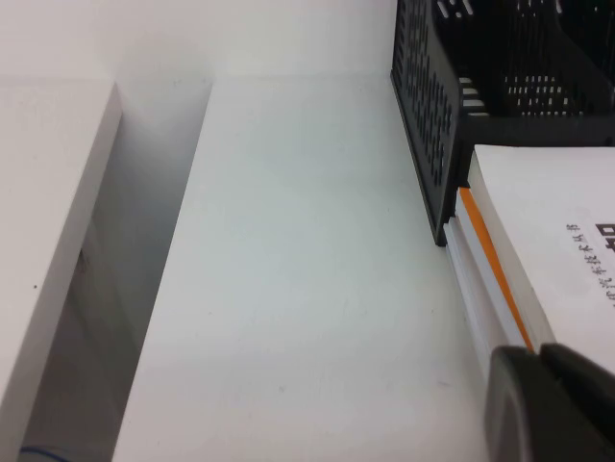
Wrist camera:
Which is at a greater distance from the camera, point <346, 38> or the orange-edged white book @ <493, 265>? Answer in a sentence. In this photo, of point <346, 38> and the orange-edged white book @ <493, 265>, the more distant one is point <346, 38>.
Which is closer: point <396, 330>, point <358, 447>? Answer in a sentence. Between point <396, 330> and point <358, 447>, the one that comes first in depth is point <358, 447>.
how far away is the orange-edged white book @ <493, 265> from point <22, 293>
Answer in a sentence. The segment joining point <22, 293> and the orange-edged white book @ <493, 265> has a length of 28.5 centimetres.
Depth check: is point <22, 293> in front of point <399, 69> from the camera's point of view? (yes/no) Yes
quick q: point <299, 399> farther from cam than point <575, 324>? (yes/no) Yes
